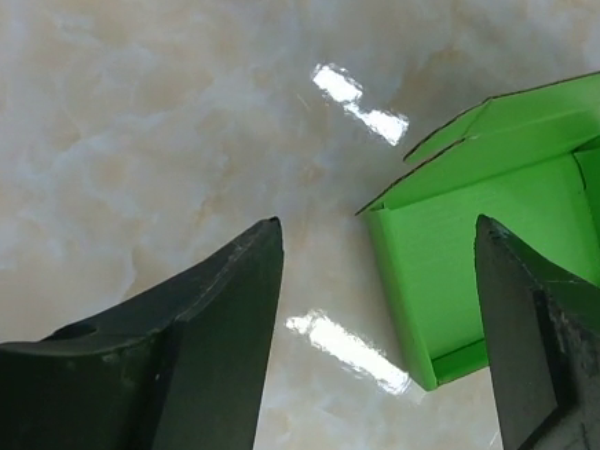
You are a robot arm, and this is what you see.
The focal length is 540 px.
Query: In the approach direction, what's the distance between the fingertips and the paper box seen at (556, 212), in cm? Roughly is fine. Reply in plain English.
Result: Looking down the gripper's axis, the fingertips are behind the paper box seen at (556, 212) by 8 cm.
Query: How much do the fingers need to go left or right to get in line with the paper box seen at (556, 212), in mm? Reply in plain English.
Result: I need to move sideways to line up with the paper box seen at (556, 212), and the move is 95 mm right.
